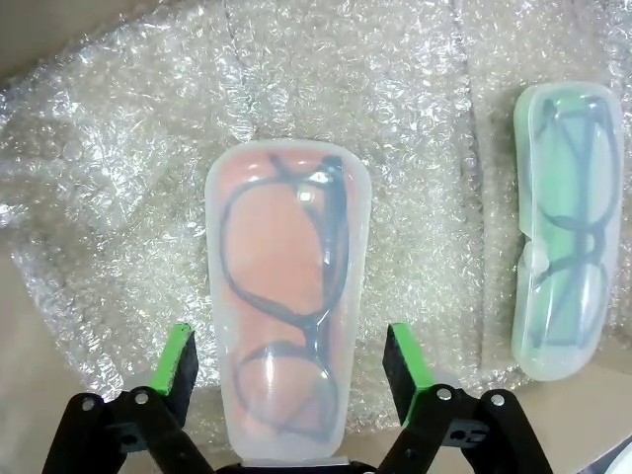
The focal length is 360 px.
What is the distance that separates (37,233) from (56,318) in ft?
0.145

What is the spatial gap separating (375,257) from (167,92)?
0.387 feet

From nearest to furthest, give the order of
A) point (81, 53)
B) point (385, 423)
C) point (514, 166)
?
1. point (81, 53)
2. point (514, 166)
3. point (385, 423)

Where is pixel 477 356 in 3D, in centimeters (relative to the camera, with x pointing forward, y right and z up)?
(18.8, 9.5, -6.7)

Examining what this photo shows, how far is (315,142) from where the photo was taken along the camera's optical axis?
5.52 inches

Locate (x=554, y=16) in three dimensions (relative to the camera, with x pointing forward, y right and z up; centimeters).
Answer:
(12.5, 12.2, 11.6)

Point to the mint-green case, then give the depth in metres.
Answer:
[563, 238], 0.143 metres

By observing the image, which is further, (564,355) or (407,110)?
(564,355)

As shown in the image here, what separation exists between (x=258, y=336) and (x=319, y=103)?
0.103 metres

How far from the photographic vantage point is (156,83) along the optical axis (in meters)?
0.128

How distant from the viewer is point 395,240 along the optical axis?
0.162 m

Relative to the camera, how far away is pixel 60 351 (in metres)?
0.143

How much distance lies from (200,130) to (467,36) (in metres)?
0.125

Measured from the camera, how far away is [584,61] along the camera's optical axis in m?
0.133

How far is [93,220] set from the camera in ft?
0.470

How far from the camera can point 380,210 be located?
157 millimetres

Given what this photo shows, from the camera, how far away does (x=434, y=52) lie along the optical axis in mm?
134

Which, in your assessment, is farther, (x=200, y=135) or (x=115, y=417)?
(x=200, y=135)
